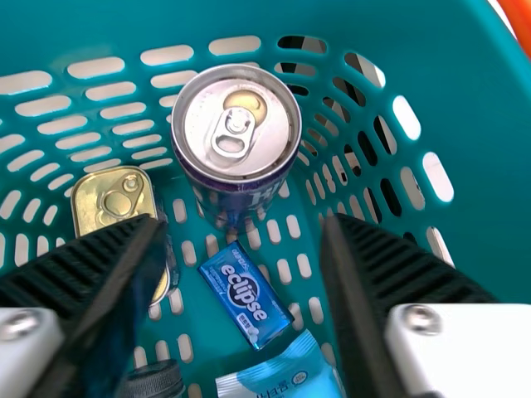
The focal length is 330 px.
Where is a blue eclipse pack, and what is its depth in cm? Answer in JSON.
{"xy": [245, 295], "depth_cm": 24.3}
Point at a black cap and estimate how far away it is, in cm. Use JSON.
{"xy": [155, 381], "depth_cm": 20.1}
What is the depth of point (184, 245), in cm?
26.9
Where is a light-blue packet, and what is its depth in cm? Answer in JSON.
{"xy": [286, 374], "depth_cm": 22.5}
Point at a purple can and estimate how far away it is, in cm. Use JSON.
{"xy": [234, 170], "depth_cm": 13.4}
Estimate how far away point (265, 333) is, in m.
0.237
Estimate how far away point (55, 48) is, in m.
0.136
